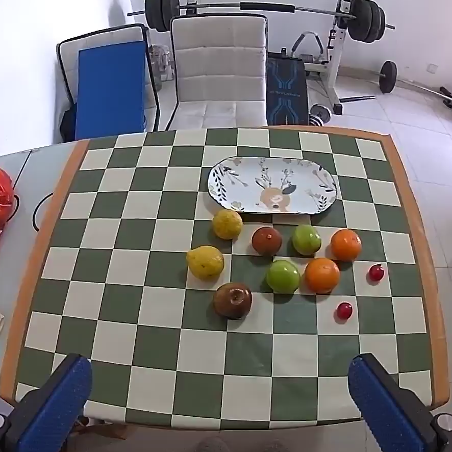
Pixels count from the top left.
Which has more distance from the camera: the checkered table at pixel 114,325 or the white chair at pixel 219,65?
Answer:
the white chair
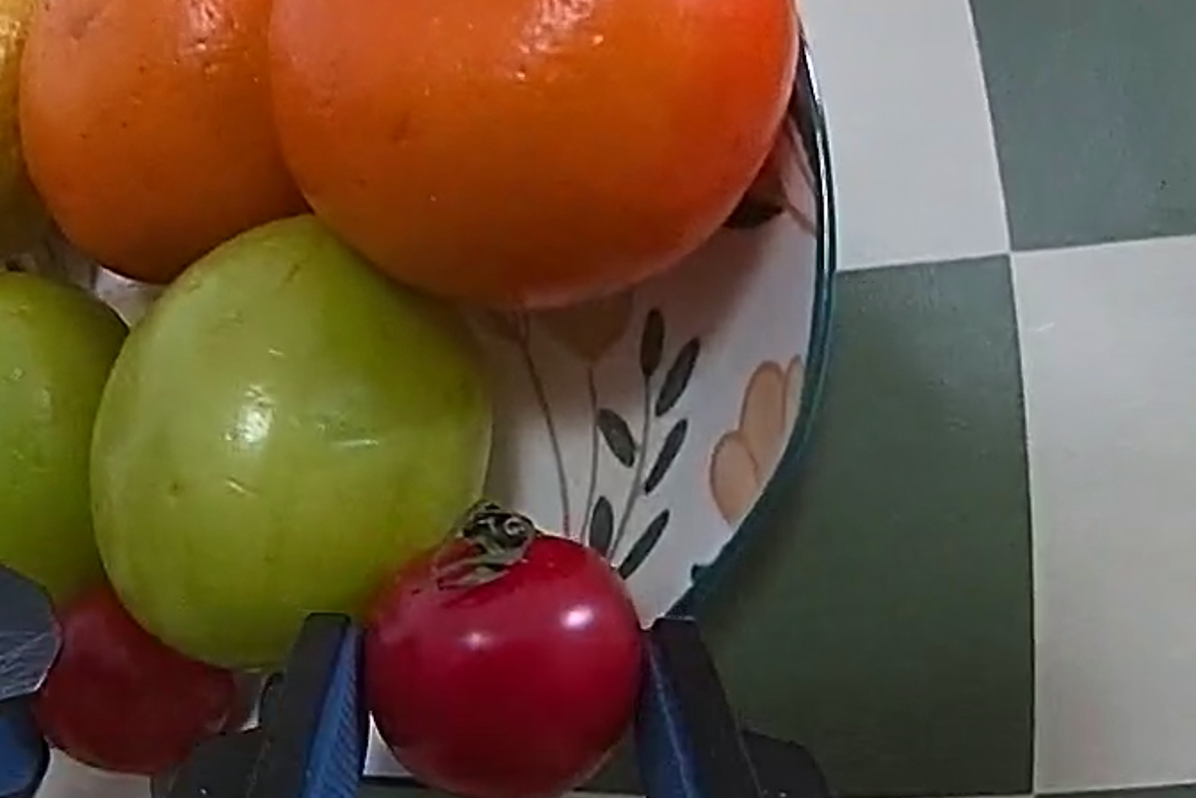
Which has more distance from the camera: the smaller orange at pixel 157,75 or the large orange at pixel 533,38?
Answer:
the smaller orange
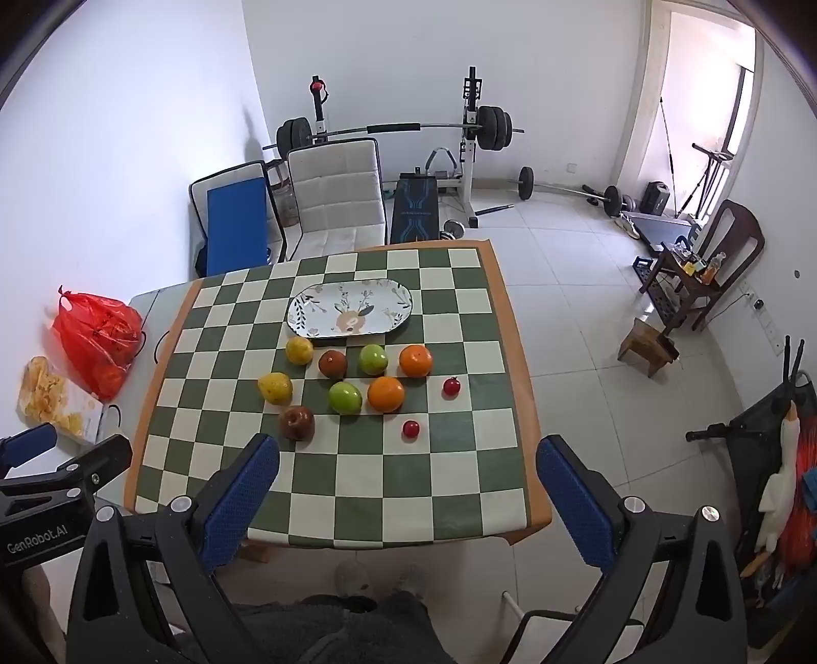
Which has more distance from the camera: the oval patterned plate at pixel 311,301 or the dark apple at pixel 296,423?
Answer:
the oval patterned plate
